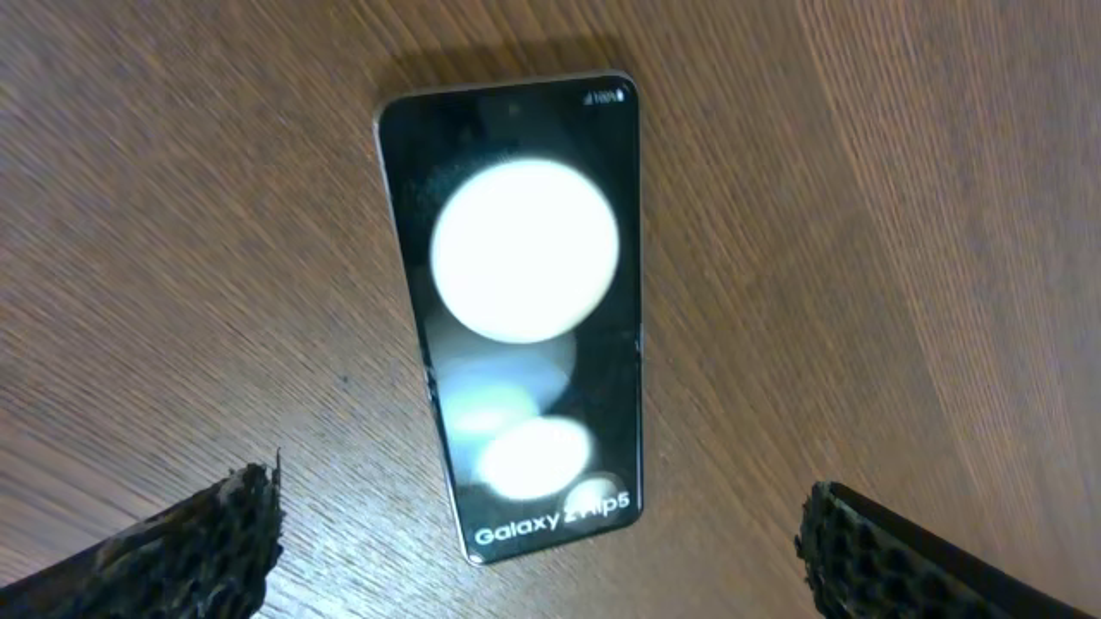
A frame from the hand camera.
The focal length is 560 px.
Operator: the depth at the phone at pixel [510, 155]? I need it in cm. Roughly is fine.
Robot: approximately 15 cm
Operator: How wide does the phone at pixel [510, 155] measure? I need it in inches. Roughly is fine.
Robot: approximately 3 in
